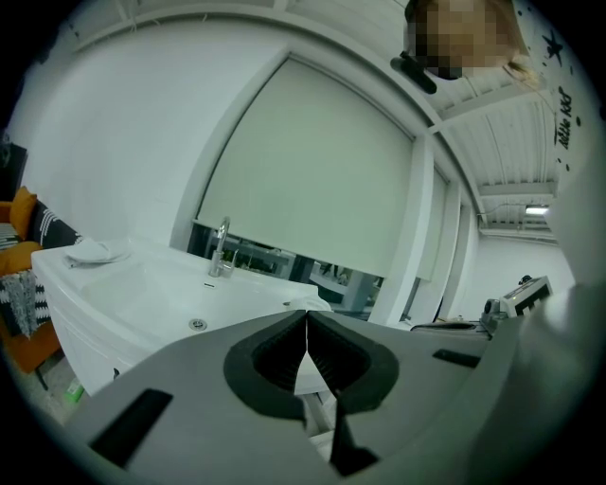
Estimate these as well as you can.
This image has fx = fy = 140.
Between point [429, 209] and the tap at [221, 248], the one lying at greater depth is point [429, 209].
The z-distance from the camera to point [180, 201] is 505 mm.
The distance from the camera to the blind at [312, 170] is 854 mm.
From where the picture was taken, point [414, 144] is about 1179 mm away.
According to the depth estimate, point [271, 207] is 800 mm from the camera.
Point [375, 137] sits 994 mm from the camera.
